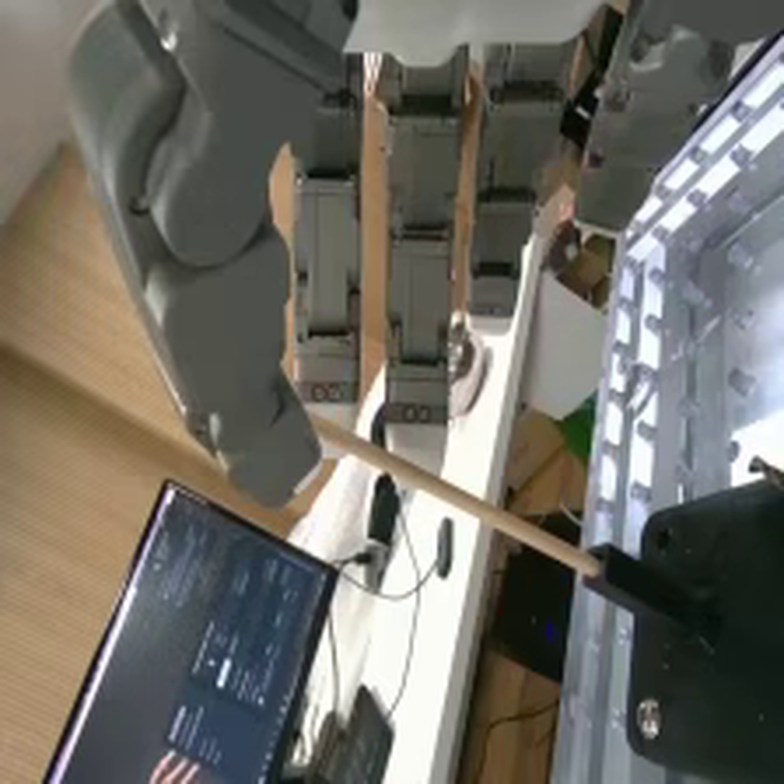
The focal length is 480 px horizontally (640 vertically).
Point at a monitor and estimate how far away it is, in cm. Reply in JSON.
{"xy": [194, 649], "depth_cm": 77.6}
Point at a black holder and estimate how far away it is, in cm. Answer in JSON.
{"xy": [701, 614], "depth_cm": 16.0}
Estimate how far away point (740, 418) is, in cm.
19.0
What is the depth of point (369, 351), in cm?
289.3
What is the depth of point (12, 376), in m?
2.330
